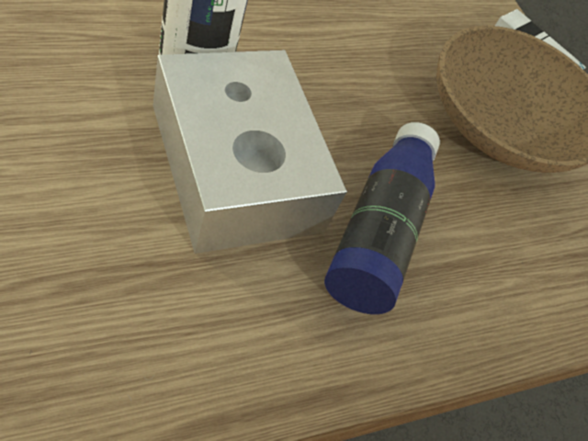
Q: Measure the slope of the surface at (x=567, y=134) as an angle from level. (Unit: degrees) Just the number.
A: 37
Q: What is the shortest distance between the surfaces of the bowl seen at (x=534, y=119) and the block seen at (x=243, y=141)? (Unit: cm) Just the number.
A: 11.4
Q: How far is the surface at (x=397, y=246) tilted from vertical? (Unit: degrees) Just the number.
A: 68
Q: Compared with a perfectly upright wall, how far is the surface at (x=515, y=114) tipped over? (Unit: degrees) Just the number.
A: 90
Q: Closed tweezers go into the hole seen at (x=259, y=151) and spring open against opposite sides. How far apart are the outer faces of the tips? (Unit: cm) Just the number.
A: 3.2
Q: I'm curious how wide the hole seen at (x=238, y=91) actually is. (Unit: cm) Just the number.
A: 1.7
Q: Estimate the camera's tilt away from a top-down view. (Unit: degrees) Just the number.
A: 36
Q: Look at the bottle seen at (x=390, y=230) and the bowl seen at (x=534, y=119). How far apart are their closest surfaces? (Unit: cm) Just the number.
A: 2.4
